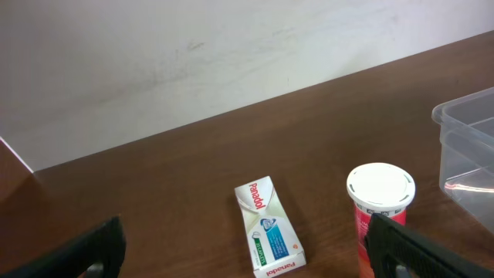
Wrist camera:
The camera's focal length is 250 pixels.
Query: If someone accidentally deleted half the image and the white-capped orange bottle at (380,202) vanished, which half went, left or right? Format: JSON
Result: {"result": "right"}
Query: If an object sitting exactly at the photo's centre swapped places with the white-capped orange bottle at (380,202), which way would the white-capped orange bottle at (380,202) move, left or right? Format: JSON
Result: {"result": "left"}
